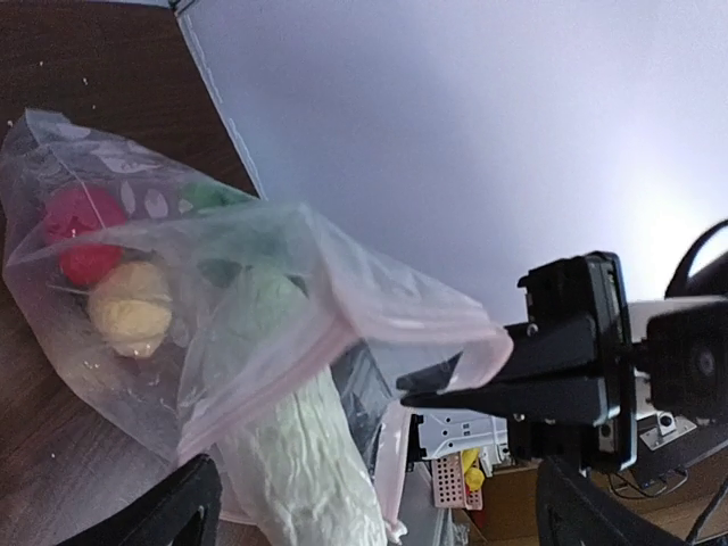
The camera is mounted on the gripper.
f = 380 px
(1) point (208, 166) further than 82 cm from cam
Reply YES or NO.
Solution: NO.
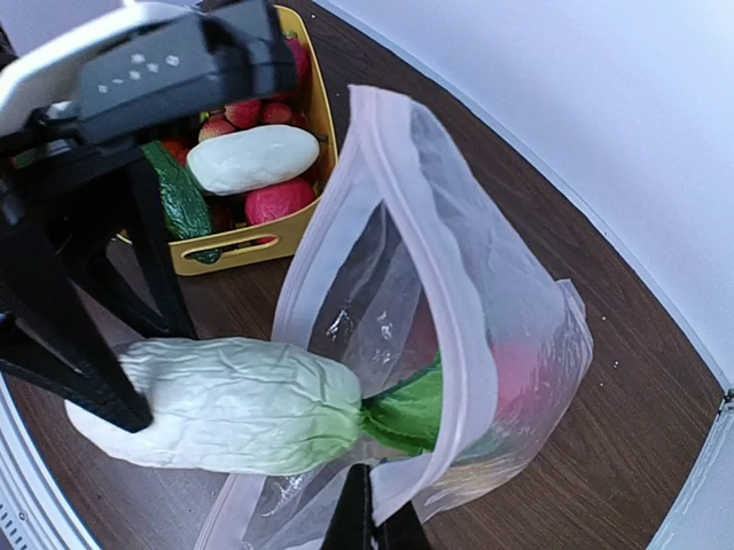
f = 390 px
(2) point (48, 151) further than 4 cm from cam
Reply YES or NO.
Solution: YES.
